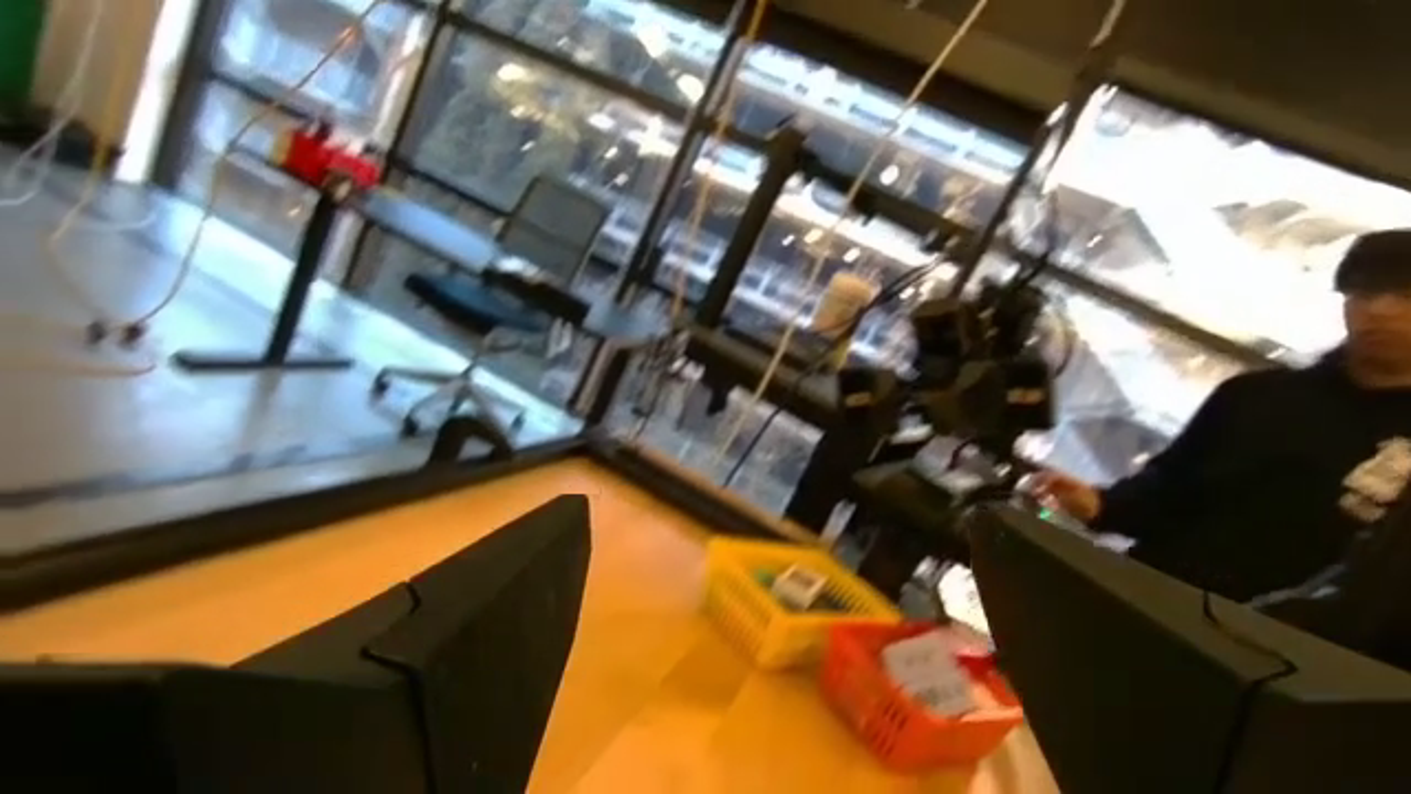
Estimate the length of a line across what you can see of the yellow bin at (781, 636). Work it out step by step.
True span ≈ 17.3 cm
Opposite edges: (707, 601), (898, 614)
Span in pixels = √((898 - 707)² + (614 - 601)²) = 191 px
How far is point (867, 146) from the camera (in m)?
3.40
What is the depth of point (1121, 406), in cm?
328.2
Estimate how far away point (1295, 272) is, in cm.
304.9
